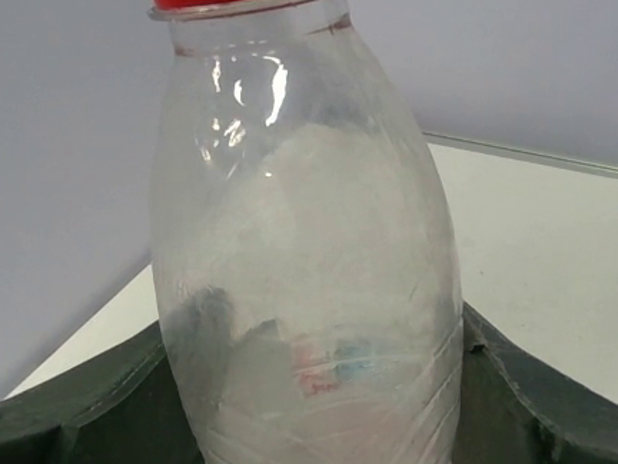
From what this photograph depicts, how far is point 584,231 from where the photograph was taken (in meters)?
0.728

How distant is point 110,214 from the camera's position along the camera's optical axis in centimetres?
80.3

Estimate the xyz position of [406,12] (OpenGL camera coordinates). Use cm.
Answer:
(14.7, 32.5, -90.9)

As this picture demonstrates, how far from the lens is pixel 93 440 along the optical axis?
2.95 inches

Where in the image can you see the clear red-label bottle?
(309, 229)

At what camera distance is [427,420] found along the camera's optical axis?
103mm

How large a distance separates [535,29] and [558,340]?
0.426 m

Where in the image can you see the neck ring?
(253, 12)

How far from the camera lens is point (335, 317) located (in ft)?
0.306

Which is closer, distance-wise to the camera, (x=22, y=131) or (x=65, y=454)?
(x=65, y=454)

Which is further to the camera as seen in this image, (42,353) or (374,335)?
(42,353)

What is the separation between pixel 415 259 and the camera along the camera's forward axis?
9.7 cm

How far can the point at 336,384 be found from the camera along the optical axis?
0.316 feet

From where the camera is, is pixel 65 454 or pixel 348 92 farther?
pixel 348 92

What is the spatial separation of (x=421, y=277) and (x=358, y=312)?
0.013 metres

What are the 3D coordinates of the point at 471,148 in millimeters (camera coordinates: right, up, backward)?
(249, 127, -928)

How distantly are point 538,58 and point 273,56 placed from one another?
83.3cm

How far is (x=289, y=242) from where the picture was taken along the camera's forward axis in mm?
90

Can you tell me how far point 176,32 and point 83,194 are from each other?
717mm
